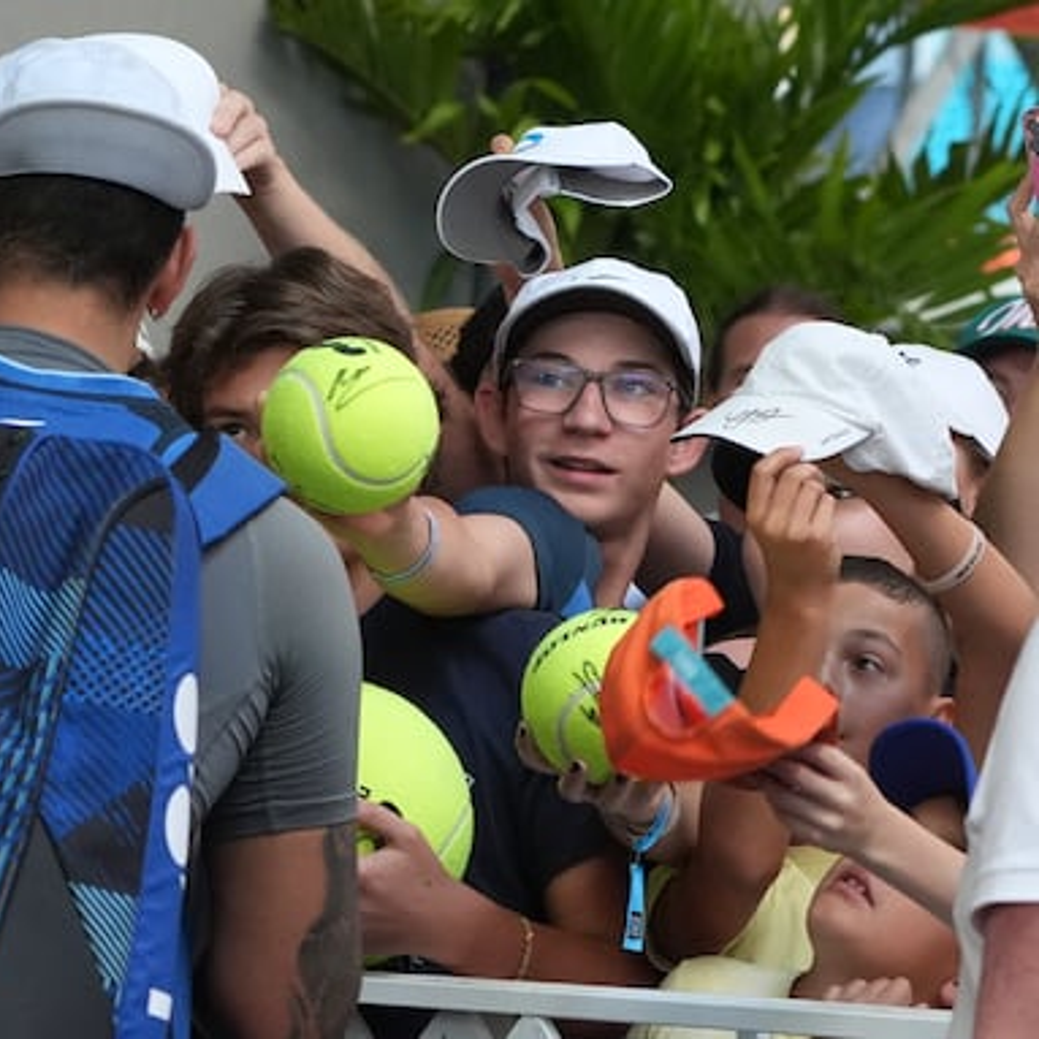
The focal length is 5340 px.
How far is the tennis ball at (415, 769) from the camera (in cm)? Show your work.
Edges: (361, 683), (463, 876)
True size ≈ 26.7 cm
Apparent size = √((463 - 361)² + (876 - 683)²) = 218 px
Distance from the camera = focal length × true size / apparent size = 5340 × 26.7 / 218 = 654.0 cm
